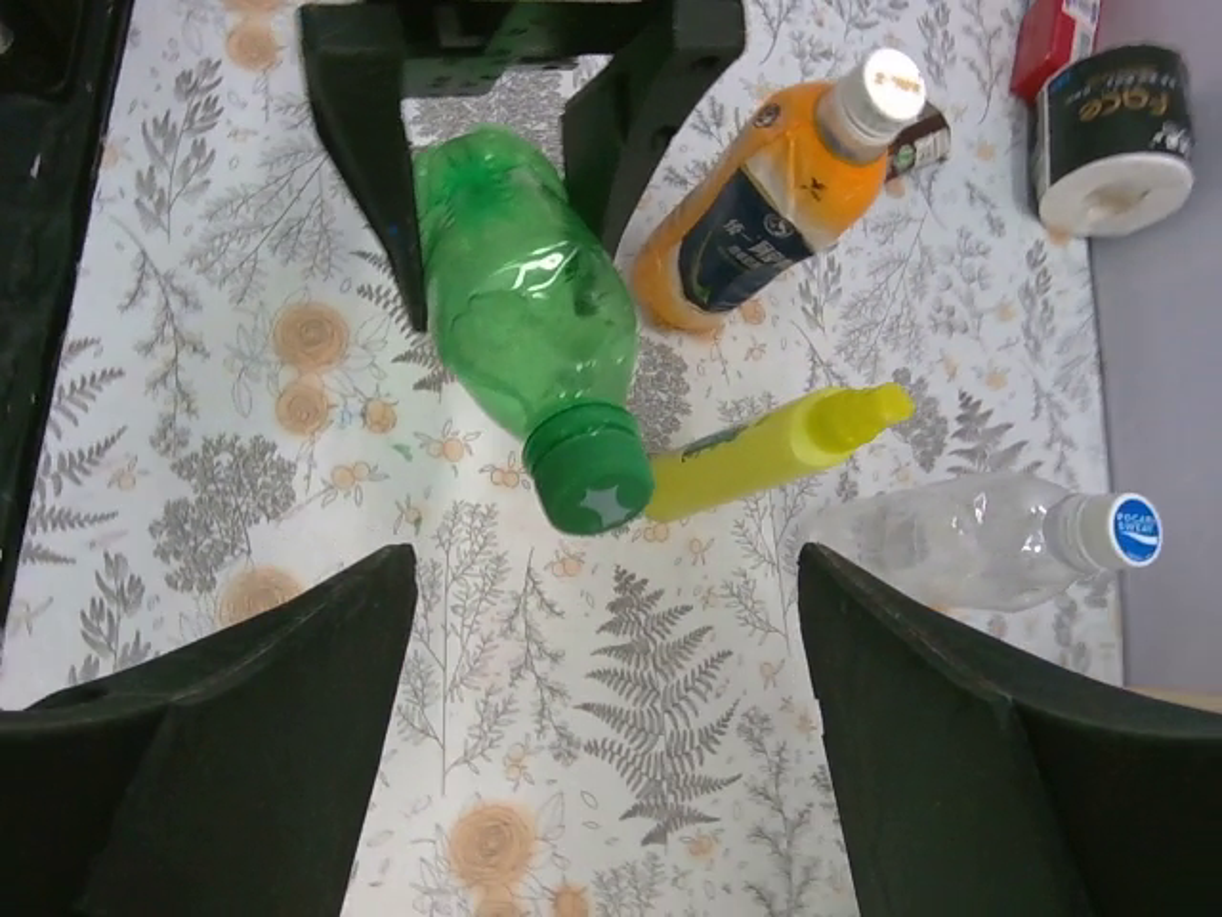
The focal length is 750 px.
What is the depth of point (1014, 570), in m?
0.327
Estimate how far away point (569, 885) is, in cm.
40.3
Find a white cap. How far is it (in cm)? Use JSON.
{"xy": [881, 96], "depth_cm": 27.8}
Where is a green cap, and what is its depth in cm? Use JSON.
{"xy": [587, 463], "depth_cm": 18.5}
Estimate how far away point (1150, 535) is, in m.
0.291
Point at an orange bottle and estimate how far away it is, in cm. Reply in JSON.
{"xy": [799, 176], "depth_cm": 31.6}
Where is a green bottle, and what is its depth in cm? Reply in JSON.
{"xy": [531, 314], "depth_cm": 20.4}
